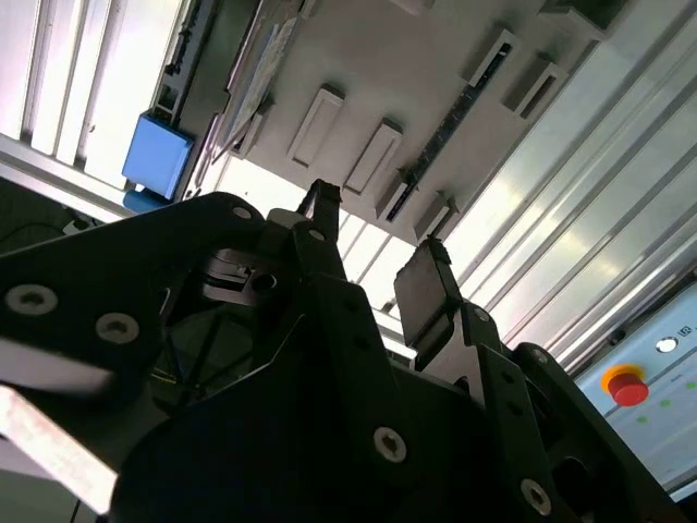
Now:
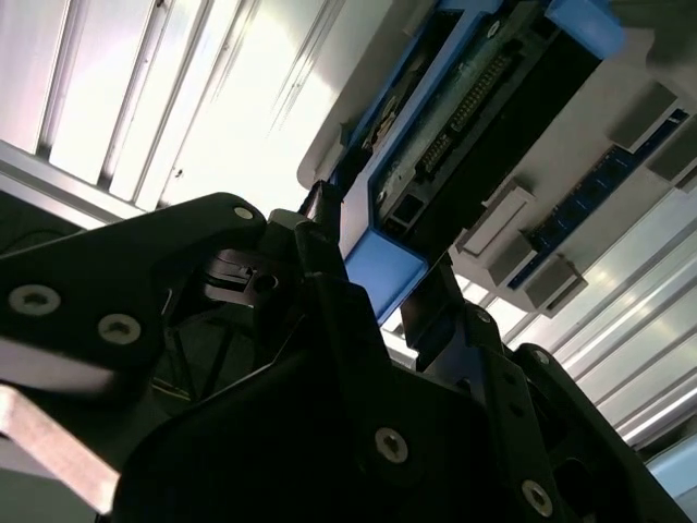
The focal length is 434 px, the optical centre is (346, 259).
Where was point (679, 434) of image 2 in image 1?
[584, 367]
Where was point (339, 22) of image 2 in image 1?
out of view
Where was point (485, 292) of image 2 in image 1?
[380, 232]
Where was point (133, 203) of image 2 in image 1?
[55, 158]
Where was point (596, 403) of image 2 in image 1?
[505, 341]
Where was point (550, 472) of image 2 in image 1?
on the gripper
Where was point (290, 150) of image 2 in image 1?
hidden
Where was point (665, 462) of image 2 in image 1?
hidden
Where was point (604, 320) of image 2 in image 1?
[497, 256]
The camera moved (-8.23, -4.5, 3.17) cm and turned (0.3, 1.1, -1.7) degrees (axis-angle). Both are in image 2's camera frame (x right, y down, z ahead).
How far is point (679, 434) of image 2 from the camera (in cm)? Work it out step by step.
Same point in image 1: (584, 367)
Lens distortion: small
With the camera's turn undone = (584, 367) rotated by (-0.3, -1.1, 1.7) degrees = (570, 375)
Shift in x = 570 − 679 = -109 px
Pixels from centre = 570 − 346 = 224 px
Depth = (focal length × move right − pixels from centre × move ahead) ÷ shift = (434 × (-8.23) − 224 × 3.17) ÷ (-109) = (-3571.82 − 710.08) ÷ (-109) = -4281.9 ÷ (-109) = 39.3 cm
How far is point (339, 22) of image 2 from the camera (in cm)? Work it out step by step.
Same point in image 1: out of view, so can't triangulate
Depth by eye ≈ 23.5 cm
